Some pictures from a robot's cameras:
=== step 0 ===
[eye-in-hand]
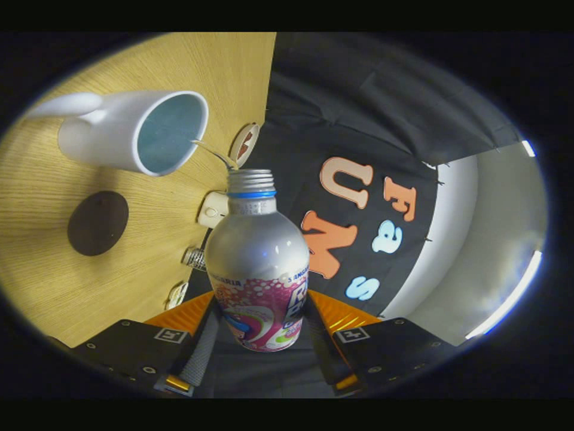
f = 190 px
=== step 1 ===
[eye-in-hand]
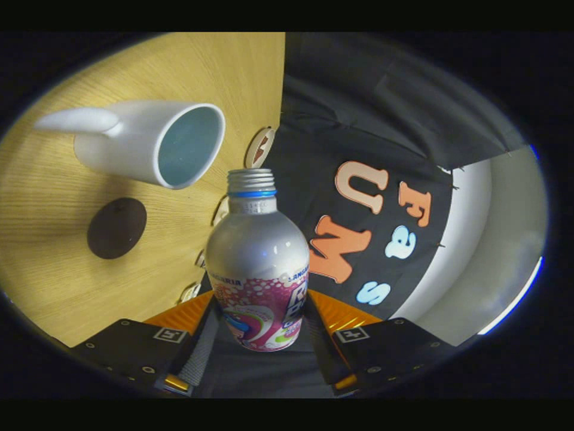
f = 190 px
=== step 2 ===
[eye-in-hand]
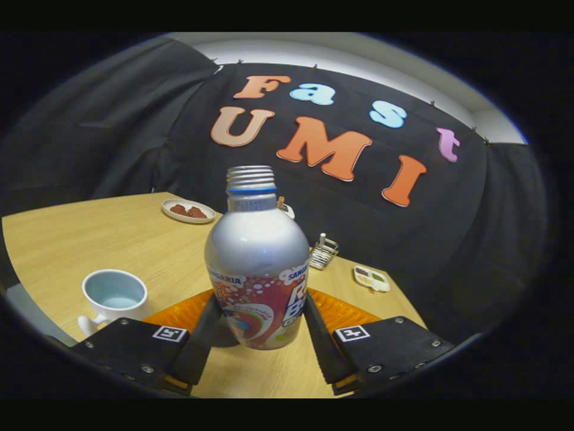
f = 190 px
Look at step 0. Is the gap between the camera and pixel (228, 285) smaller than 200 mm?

yes

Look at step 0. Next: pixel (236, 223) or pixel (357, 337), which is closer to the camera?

pixel (357, 337)

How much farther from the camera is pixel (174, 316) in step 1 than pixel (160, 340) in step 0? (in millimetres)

34 mm

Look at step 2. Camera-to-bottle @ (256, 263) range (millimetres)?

~95 mm

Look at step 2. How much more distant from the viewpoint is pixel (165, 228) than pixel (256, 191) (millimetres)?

~402 mm

